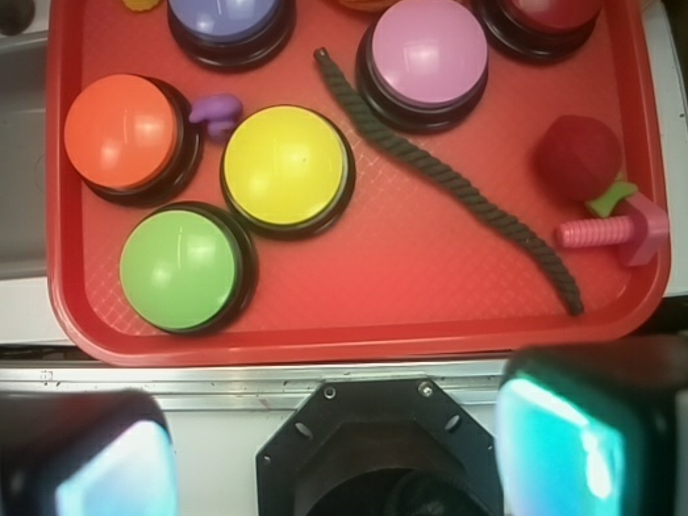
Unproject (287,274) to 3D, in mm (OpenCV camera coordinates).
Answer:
(-37, 11, 285)

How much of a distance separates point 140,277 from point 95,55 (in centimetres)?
16.7

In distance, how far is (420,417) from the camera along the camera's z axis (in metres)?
0.27

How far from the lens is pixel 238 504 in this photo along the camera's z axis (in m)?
0.28

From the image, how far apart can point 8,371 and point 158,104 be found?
21.5 centimetres

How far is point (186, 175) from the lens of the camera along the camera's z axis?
11.06 inches

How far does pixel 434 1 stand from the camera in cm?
25.5

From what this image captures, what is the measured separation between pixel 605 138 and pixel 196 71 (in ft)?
0.88

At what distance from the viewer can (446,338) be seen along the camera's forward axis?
0.908 ft

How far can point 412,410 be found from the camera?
272 millimetres

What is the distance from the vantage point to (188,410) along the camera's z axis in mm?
282

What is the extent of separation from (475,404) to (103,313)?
0.26 meters

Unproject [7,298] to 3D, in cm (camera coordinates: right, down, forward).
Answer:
(-24.2, 2.9, 29.6)

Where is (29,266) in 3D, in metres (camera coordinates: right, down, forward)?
(-0.227, 0.006, 0.300)

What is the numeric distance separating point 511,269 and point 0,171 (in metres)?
0.38

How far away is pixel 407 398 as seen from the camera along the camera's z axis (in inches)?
10.77

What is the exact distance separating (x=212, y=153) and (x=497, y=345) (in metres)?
0.23

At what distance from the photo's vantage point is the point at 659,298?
27.4 centimetres
